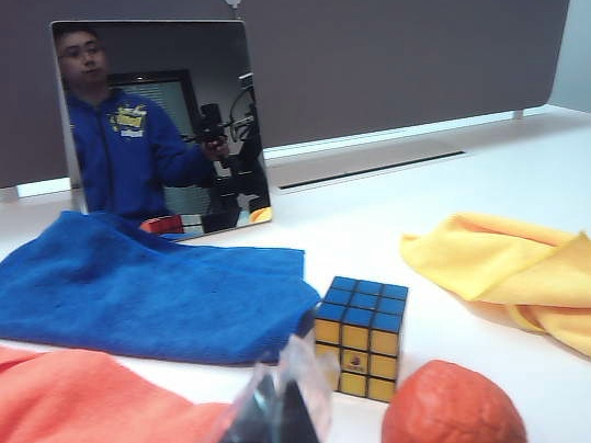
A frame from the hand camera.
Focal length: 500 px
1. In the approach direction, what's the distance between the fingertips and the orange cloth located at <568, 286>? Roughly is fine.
25 cm
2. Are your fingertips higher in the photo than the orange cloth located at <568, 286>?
no
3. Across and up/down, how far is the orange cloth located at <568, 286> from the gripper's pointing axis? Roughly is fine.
20 cm to the right / 18 cm down
